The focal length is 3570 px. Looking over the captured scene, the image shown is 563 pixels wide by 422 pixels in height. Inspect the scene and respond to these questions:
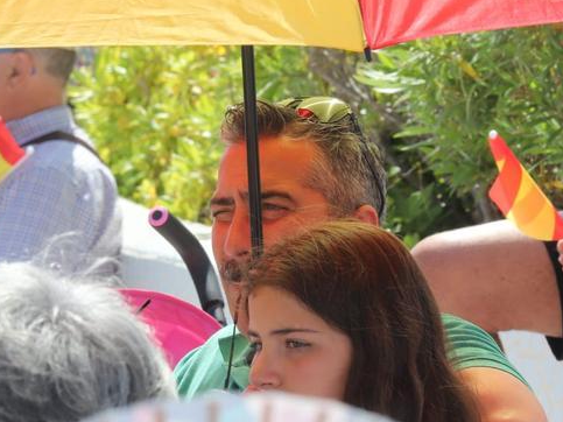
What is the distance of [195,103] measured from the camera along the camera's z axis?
553 inches

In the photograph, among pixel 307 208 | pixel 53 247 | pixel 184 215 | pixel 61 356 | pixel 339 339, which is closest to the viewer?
pixel 61 356

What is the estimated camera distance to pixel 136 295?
298 inches

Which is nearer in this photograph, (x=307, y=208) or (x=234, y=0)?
(x=234, y=0)

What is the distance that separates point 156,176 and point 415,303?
28.1 feet

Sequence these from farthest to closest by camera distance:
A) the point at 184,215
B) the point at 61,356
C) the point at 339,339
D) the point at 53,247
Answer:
the point at 184,215 > the point at 53,247 > the point at 339,339 > the point at 61,356

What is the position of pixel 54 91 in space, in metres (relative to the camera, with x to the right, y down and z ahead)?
(-0.66, -0.35, 10.31)

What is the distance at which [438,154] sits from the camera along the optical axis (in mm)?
10211

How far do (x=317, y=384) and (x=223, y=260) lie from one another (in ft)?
5.03

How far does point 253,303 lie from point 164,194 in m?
8.26

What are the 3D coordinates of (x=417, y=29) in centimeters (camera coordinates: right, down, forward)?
(20, -27, 535)

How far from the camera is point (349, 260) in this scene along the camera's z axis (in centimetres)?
570

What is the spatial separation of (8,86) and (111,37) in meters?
5.11

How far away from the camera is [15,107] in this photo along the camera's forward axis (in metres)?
10.3

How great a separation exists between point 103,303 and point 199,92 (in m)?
9.24

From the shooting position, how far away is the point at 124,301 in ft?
16.6

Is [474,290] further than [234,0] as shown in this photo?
Yes

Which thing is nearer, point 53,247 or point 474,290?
point 474,290

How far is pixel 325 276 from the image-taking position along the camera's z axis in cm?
566

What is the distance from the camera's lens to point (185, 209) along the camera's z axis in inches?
522

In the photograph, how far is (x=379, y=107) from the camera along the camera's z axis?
463 inches

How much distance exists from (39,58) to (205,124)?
2986 mm

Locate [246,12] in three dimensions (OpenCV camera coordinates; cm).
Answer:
(-5, -30, 530)
